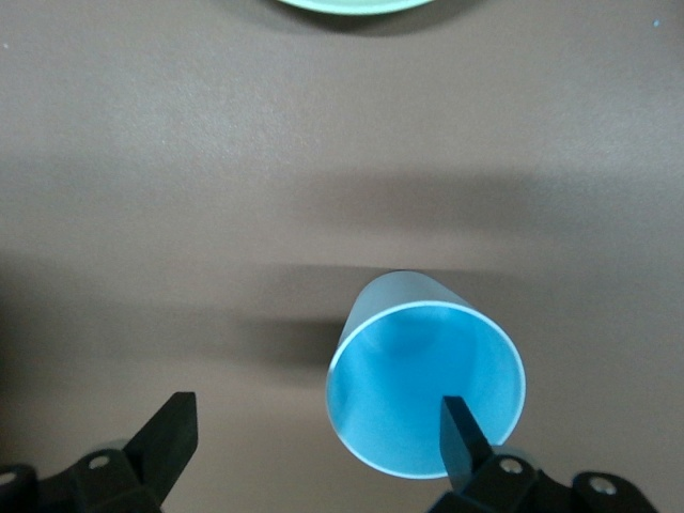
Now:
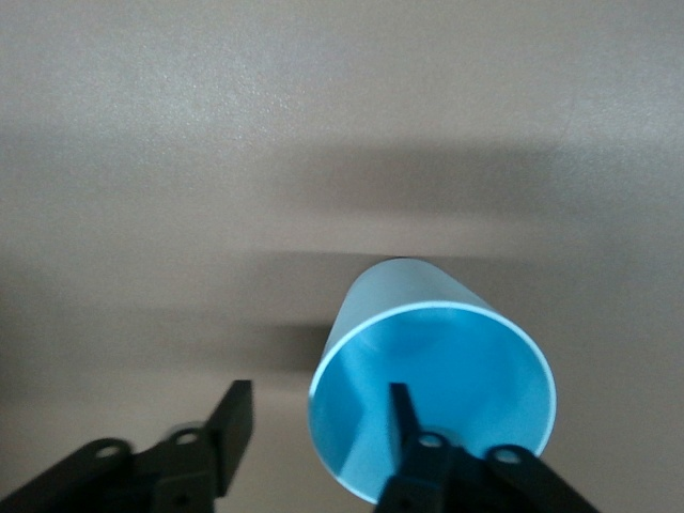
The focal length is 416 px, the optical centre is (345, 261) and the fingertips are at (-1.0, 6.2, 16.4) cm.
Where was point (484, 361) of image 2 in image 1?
[470, 357]
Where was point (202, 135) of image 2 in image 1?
[235, 166]
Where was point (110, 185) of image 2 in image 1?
[155, 207]
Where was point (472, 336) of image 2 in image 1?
[459, 332]
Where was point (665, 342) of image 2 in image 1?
[631, 345]
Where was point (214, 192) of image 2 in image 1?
[243, 214]
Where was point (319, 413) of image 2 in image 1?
[333, 392]
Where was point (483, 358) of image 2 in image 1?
[470, 354]
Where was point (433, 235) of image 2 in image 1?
[429, 251]
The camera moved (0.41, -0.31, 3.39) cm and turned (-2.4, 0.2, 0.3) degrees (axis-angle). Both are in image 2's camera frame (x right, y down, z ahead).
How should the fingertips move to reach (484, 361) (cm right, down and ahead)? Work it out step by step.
Match in image 1: (470, 357)
Lens distortion: small
With the camera's turn undone = (470, 357) rotated by (2.4, -0.2, -0.3) degrees = (468, 338)
Shift in y = 338 − 361 = -23 px
Pixels from centre = 338 − 261 = 77 px
Depth = (focal length × move down − pixels from centre × move ahead) / shift = (416 × (-0.31) − 77 × 3.39) / (-23) = (-128.96 − 261.03) / (-23) = -389.99 / (-23) = 17.0 cm
Right of the camera = (x − centre x) × depth / focal length = (484 − 345) × 17.0 / 416 = 5.7 cm
Down from the camera = (y − centre y) × depth / focal length = (361 − 261) × 17.0 / 416 = 4.1 cm
Offset = (right, down, depth) − fingertips = (5.7, 4.1, 17.0) − (-1.0, 6.2, 16.4) = (6.7, -2.1, 0.6) cm
Would closing now pinch that exact spot? no
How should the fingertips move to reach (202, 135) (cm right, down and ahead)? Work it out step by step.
Match in image 1: (235, 166)
Lens distortion: small
With the camera's turn undone = (235, 166) rotated by (2.4, -0.2, -0.3) degrees = (232, 148)
Shift in x = 232 − 202 = 30 px
Pixels from centre = 232 − 345 = -113 px
Depth = (focal length × move right − pixels from centre × move ahead) / shift = (416 × 0.41 − (-113) × 3.39) / 30 = (170.56 − (-383.07)) / 30 = 553.63 / 30 = 18.5 cm
Right of the camera = (x − centre x) × depth / focal length = (202 − 345) × 18.5 / 416 = -6.4 cm
Down from the camera = (y − centre y) × depth / focal length = (135 − 261) × 18.5 / 416 = -5.6 cm
Offset = (right, down, depth) − fingertips = (-6.4, -5.6, 18.5) − (-1.0, 6.2, 16.4) = (-5.4, -11.8, 2.1) cm
Would closing now pinch that exact spot? no
